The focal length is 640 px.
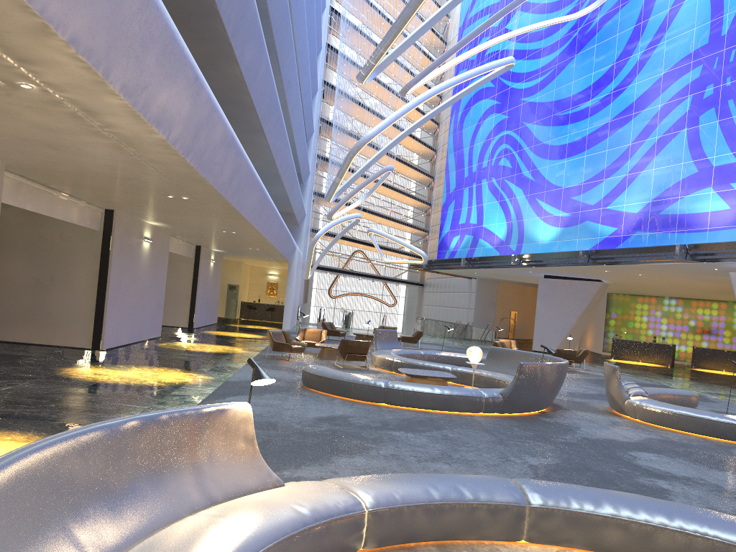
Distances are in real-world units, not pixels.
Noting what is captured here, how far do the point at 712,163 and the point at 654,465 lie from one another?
17969 millimetres

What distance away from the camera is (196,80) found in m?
7.30

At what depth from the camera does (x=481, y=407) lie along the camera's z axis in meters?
11.1

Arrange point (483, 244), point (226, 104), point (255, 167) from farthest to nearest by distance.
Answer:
1. point (483, 244)
2. point (255, 167)
3. point (226, 104)

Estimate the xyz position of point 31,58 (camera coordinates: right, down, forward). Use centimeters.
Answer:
(-266, -189, 502)

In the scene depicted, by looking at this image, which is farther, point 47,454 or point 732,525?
point 732,525

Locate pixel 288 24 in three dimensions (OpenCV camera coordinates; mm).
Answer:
(-2188, -7521, 17551)

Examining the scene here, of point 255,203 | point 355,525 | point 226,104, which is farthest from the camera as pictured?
point 226,104

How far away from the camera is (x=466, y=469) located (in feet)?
23.7

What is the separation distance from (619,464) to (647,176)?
20220mm

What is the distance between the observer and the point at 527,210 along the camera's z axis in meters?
32.9

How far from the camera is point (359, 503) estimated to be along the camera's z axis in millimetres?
4467

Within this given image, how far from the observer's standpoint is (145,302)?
18734mm

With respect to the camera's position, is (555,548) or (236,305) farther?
(236,305)

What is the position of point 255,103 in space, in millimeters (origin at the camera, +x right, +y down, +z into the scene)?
(-2552, -4416, 14454)

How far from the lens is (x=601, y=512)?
4890 millimetres

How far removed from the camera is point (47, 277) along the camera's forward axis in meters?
15.4

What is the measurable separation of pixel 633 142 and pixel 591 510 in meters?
24.7

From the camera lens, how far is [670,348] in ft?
106

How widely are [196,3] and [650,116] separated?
2046 cm

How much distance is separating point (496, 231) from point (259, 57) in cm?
2465

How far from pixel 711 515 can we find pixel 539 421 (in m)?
6.27

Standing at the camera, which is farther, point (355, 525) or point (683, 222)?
point (683, 222)
